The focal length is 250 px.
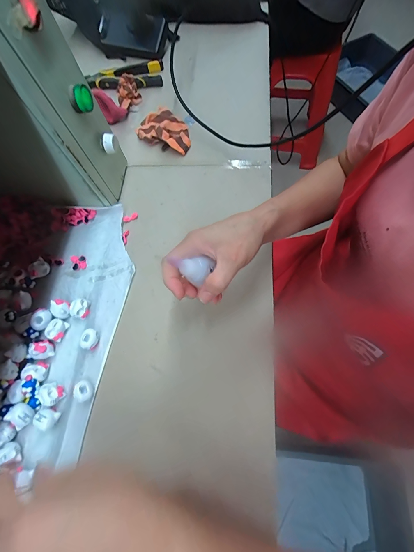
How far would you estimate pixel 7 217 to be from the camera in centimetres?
36.5

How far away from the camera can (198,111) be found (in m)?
0.546

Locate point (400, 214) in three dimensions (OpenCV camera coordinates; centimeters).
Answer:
(15.4, -4.9, 19.9)

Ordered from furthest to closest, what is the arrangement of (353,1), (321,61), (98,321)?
(321,61)
(353,1)
(98,321)

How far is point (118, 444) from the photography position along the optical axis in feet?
0.913

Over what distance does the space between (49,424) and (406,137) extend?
439 millimetres

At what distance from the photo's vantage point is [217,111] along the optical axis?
57.9cm

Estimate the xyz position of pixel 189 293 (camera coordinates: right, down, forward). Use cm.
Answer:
(-1.9, 1.9, 27.1)

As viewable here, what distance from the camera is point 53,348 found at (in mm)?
315

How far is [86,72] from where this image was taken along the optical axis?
525 millimetres

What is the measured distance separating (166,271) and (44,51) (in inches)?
9.87

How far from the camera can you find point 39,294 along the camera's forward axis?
34.6 centimetres

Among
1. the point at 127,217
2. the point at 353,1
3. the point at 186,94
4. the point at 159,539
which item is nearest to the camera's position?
the point at 159,539

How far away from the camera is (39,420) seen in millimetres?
274

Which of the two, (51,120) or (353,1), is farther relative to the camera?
(353,1)

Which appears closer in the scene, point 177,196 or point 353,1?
point 177,196

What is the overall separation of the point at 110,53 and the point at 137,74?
4.36 inches

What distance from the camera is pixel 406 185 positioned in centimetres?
19.6

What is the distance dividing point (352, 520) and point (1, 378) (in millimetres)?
1079

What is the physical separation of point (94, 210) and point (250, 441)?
378 millimetres

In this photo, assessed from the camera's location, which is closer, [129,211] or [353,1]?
[129,211]

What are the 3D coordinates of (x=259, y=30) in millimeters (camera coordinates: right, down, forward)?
(119, -560, 571)

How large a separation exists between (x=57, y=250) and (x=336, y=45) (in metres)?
1.155
